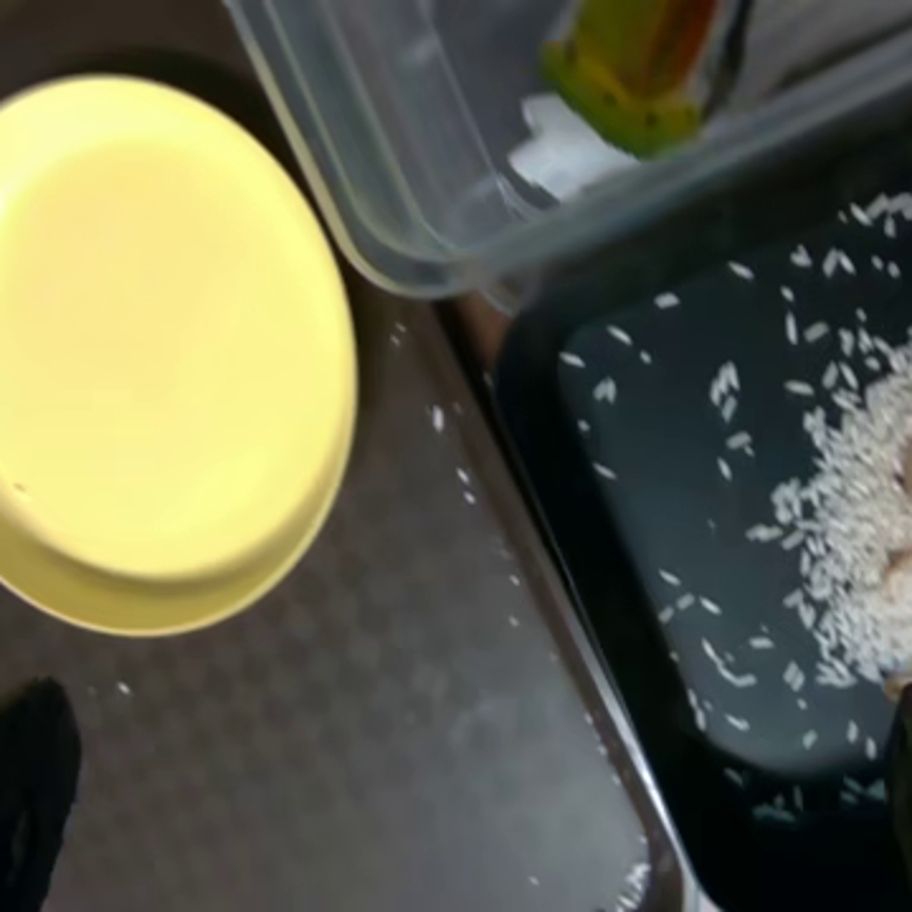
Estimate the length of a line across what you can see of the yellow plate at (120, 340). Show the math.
Physical size ≈ 18.9 cm
Edges: (122, 79), (122, 632)
Size in the image = 632 - 79 = 553 px
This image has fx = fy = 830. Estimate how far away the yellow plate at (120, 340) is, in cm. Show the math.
Depth = focal length · physical size / size in the image = 830 · 18.9 / 553 = 28.4 cm
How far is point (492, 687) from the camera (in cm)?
27.2
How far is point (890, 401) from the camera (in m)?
0.23
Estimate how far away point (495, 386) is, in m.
0.26
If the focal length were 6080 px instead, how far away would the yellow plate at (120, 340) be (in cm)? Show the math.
Depth = focal length · physical size / size in the image = 6080 · 18.9 / 553 = 207.8 cm
